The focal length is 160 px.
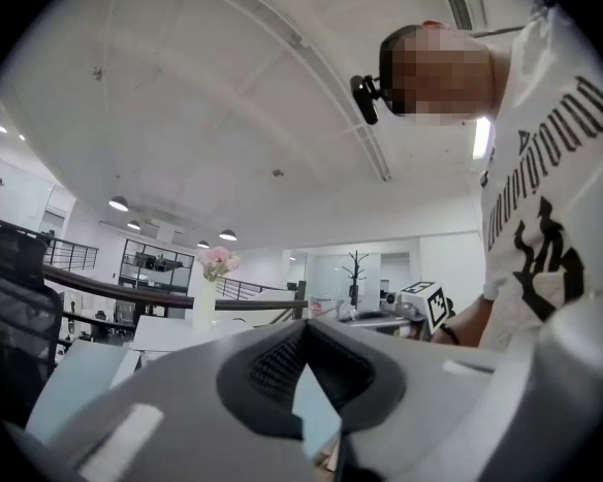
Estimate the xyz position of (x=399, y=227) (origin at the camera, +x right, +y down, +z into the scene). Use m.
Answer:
(1.802, -0.259, 2.617)

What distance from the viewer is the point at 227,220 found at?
5638 mm

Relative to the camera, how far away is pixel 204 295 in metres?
0.455

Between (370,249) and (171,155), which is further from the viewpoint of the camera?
(370,249)

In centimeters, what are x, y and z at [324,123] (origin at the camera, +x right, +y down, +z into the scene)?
(36.5, -185.4, 212.0)

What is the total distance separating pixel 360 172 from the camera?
3083 mm

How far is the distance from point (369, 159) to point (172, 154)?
4091mm

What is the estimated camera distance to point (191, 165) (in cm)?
305.3

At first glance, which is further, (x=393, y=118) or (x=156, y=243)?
(x=156, y=243)

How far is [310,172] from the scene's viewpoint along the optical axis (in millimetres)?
3284

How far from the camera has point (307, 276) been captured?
5.219m

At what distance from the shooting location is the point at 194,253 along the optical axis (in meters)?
5.525

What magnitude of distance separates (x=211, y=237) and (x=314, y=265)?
15.330 feet

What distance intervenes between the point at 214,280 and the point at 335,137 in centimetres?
280.0

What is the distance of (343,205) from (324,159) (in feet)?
3.572

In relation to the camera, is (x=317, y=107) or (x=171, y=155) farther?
(x=171, y=155)

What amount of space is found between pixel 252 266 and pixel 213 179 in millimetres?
3072

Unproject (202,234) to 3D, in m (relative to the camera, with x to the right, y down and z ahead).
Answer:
(-4.086, -0.282, 5.844)

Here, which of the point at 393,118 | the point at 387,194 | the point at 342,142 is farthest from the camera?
the point at 387,194

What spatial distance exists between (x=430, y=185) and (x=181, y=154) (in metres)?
5.179

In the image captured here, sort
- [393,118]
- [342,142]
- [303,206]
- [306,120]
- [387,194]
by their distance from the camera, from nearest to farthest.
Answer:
[393,118] → [306,120] → [342,142] → [387,194] → [303,206]

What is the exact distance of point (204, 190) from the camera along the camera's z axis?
157.25 inches

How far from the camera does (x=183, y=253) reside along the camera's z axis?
5.152 m
